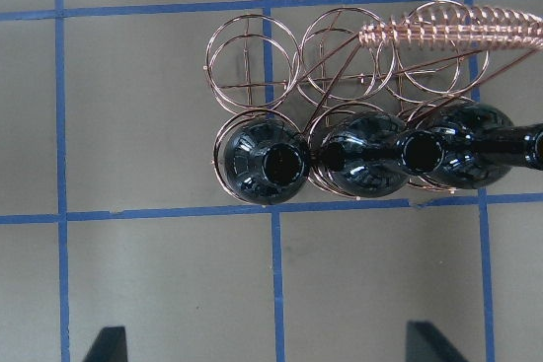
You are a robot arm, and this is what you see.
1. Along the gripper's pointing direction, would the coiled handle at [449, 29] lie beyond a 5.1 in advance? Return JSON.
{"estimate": false}
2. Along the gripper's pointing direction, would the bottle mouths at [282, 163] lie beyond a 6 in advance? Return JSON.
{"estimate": false}
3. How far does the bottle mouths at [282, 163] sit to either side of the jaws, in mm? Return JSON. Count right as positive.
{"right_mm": 19}
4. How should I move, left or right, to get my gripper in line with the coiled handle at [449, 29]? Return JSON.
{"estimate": "right"}
